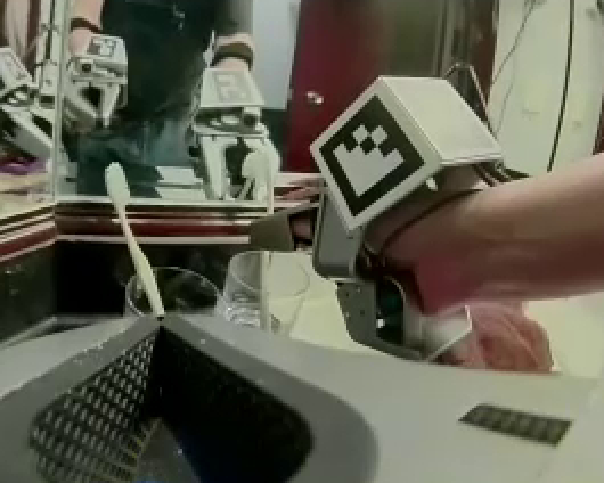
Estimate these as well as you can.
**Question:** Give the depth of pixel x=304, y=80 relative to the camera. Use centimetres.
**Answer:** 177.6

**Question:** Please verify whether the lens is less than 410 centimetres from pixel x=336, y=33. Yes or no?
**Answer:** yes

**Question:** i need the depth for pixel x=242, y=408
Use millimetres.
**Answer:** 81

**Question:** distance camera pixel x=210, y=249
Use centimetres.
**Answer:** 35.6

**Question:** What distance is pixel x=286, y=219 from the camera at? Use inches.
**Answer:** 10.1

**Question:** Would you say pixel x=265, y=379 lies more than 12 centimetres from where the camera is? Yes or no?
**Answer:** no

